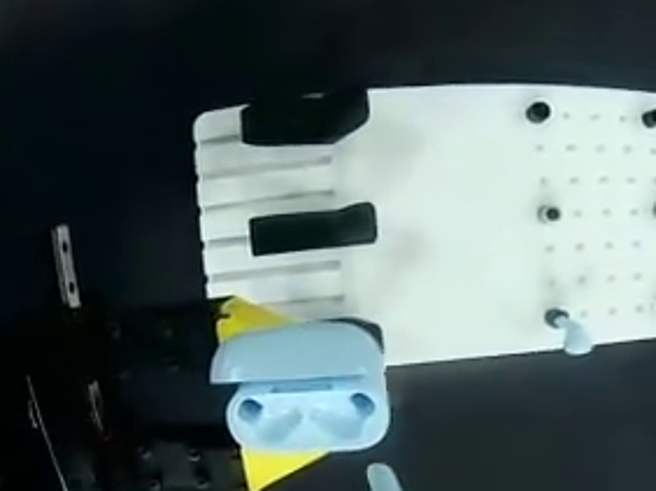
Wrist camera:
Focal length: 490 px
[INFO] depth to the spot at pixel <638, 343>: 10.2 in
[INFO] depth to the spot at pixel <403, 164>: 10.6 in
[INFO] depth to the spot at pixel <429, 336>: 10.5 in
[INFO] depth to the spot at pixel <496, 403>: 10.6 in
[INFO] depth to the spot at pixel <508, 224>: 10.4 in
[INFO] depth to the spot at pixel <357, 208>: 9.4 in
